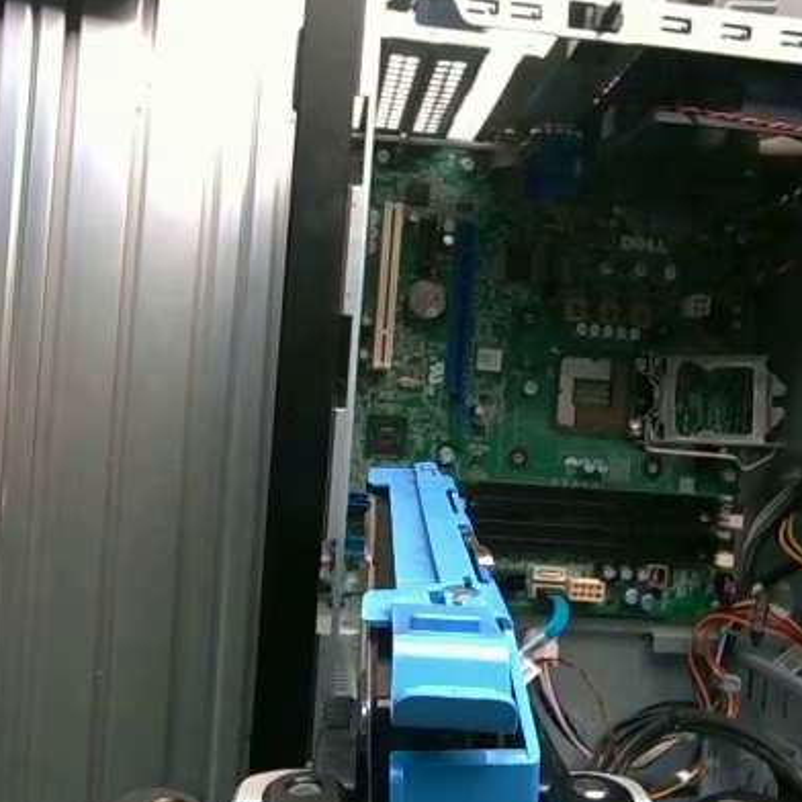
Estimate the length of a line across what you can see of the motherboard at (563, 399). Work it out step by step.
Real size ≈ 21.6 cm
Edge pixels: (550, 590), (579, 190)
Size in pixels = √((579 − 550)² + (590 − 190)²) = 401 px
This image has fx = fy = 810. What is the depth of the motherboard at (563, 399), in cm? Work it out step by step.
Depth = focal length × real size ÷ size in pixels = 810 × 21.6 ÷ 401 = 43.6 cm
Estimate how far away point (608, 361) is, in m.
0.438
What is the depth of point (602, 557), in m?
0.435
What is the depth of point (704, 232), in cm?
44.3
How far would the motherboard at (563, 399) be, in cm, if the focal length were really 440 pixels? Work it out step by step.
Depth = focal length × real size ÷ size in pixels = 440 × 21.6 ÷ 401 = 23.7 cm
